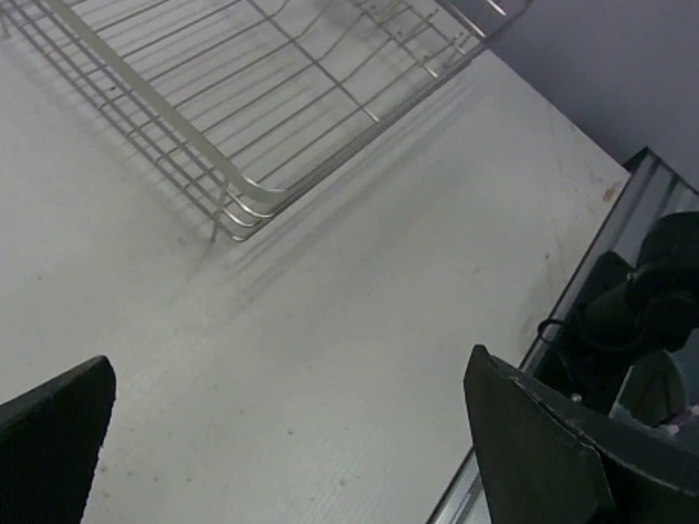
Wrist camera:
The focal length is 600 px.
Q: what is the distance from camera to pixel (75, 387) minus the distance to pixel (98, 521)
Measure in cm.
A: -21.2
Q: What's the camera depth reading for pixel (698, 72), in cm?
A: 65.8
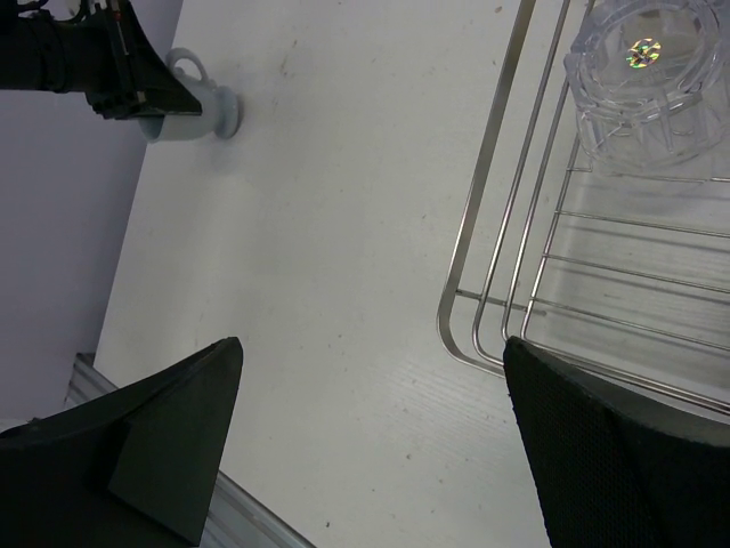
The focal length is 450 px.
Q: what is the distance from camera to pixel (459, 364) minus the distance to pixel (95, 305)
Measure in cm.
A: -39.3
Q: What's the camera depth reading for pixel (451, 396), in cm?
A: 34.3
